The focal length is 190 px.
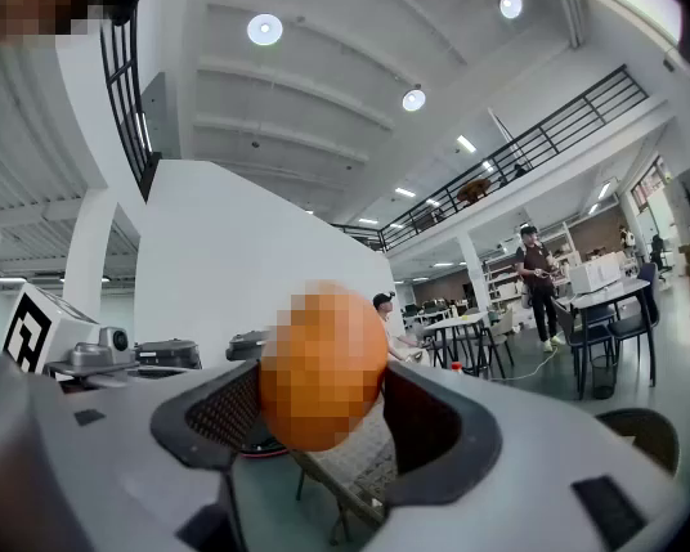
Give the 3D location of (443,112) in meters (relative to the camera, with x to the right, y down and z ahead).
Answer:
(2.562, -3.975, 3.719)

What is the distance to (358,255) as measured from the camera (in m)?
3.183

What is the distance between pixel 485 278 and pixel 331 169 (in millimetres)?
5265

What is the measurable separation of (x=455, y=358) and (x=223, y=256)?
332.6 centimetres

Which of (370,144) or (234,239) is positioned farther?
(370,144)

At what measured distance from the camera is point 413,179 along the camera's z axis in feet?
20.993

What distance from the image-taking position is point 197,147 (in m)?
3.601

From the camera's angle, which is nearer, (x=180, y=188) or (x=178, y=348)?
(x=178, y=348)

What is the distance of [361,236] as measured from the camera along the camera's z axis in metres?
6.090

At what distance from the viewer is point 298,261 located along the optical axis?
2.508 metres

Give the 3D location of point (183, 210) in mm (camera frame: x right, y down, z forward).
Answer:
(-1916, -771, 1795)

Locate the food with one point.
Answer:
[323, 368]

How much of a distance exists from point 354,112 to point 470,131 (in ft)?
11.243

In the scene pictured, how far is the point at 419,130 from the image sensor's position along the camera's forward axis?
4.350 meters

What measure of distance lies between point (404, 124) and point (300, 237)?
187.87 inches

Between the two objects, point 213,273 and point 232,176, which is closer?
point 213,273

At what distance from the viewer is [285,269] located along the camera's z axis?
2.373 meters

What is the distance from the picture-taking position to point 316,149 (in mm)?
4889
